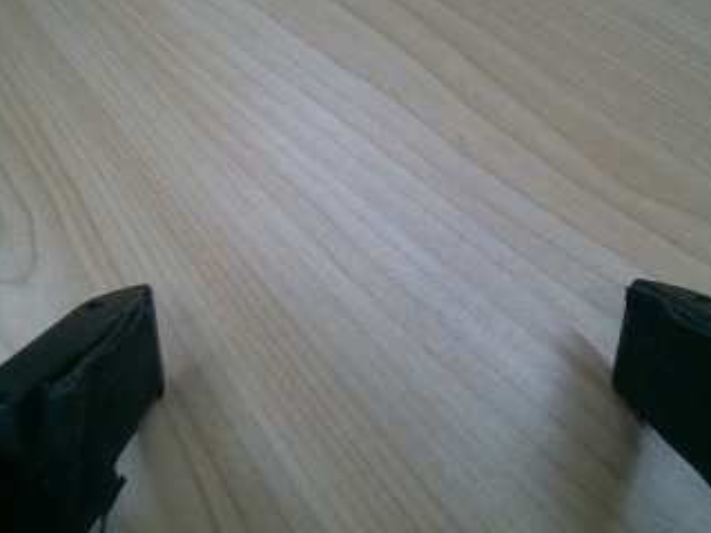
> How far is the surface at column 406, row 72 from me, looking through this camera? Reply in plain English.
I'd estimate 0.138 m.
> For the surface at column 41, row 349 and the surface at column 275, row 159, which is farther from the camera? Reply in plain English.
The surface at column 275, row 159 is further away.
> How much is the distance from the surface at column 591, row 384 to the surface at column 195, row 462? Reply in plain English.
They're about 0.078 m apart.
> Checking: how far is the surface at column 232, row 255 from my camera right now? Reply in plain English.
Roughly 0.110 m from the viewpoint.
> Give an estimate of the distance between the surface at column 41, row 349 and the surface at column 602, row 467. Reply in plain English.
Around 0.095 m, point to point.
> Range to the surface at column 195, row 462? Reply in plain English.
It's about 0.089 m away.
